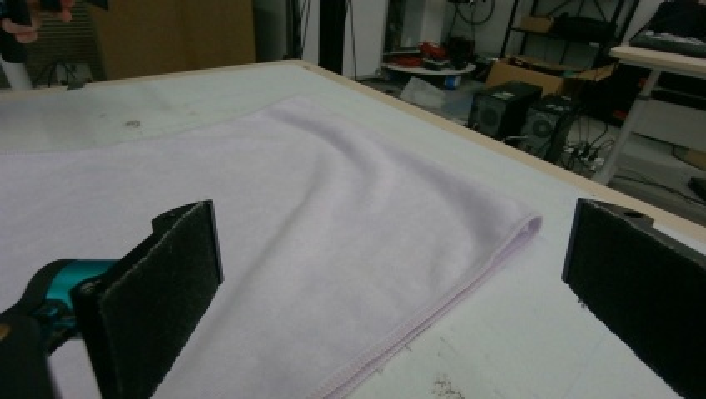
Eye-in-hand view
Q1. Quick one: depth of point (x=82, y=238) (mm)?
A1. 273 mm

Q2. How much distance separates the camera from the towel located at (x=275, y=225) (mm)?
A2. 296 mm

